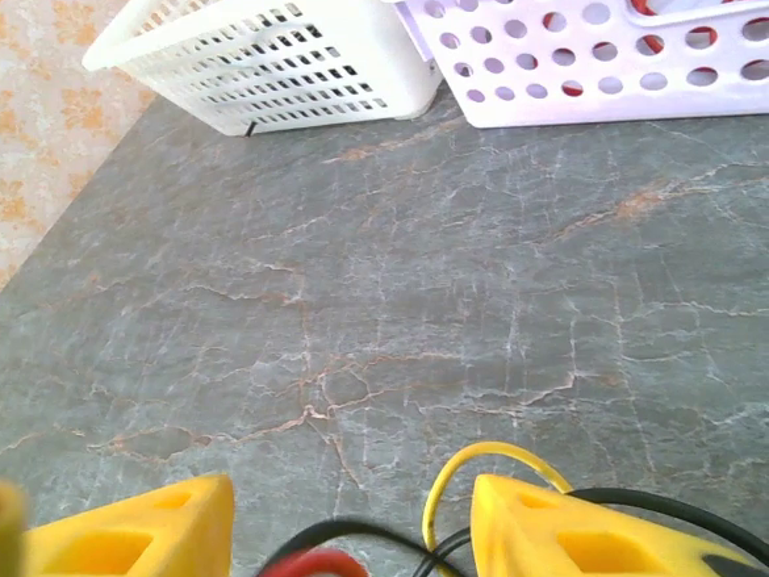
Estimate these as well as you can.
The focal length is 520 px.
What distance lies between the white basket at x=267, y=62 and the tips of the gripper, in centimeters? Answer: 24.9
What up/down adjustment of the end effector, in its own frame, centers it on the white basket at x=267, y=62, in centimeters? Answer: up: 7.1
